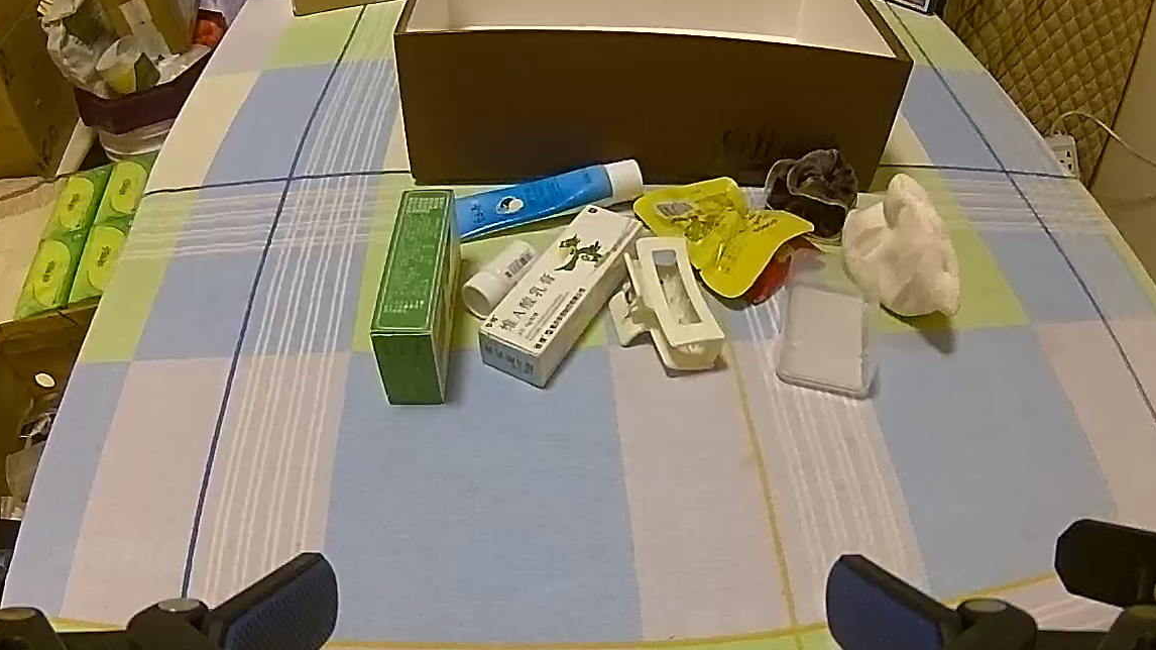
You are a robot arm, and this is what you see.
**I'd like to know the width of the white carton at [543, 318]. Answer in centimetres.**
Approx. 5 centimetres.

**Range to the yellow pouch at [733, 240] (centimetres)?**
Approx. 46 centimetres.

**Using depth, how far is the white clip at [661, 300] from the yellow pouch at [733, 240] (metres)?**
Approx. 0.08 metres.

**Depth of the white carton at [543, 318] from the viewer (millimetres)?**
Approx. 408 millimetres.

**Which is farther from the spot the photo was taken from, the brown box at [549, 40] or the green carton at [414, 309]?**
The brown box.

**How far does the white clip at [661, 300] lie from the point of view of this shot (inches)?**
Approx. 16 inches.

